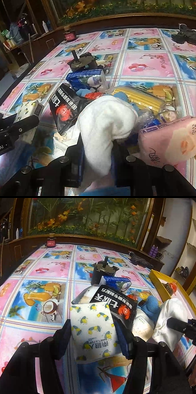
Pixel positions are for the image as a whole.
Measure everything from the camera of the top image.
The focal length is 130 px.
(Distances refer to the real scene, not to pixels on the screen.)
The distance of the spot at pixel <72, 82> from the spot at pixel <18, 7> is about 217.0 cm.
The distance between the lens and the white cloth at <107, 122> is 9.9 cm.
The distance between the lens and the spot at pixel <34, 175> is 6.2 cm.
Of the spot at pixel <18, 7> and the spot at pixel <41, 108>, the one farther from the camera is the spot at pixel <18, 7>.
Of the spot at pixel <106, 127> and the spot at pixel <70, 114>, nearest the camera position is the spot at pixel <106, 127>.
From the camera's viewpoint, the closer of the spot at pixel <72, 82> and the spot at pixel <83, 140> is the spot at pixel <83, 140>.
